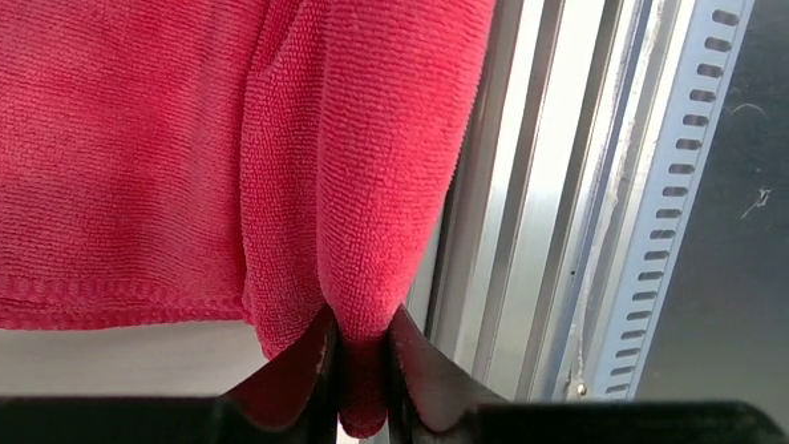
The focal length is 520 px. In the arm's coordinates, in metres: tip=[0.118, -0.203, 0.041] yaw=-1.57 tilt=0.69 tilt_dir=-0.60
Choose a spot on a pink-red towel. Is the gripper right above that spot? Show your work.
Pink-red towel: pixel (98, 125)
Going straight down, the gripper lands at: (321, 272)
Offset right in the image: about -0.061 m
Offset up in the image: about 0.053 m
Image right, in the arm's axes = (cos(yaw), sin(yaw)) = (cos(-1.57), sin(-1.57)) = (0.001, -1.000)
Image up, in the arm's axes = (-sin(yaw), cos(yaw)) = (1.000, 0.001)
Move = offset right * image right + offset up * image up = -0.061 * (0.001, -1.000) + 0.053 * (1.000, 0.001) = (0.053, 0.061) m
Target = tip + move = (0.118, -0.203) + (0.053, 0.061) = (0.171, -0.142) m
Length of the move = sqrt(0.053^2 + 0.061^2) = 0.081 m
Lined up (within 0.02 m)? 0.081 >= 0.02, so no
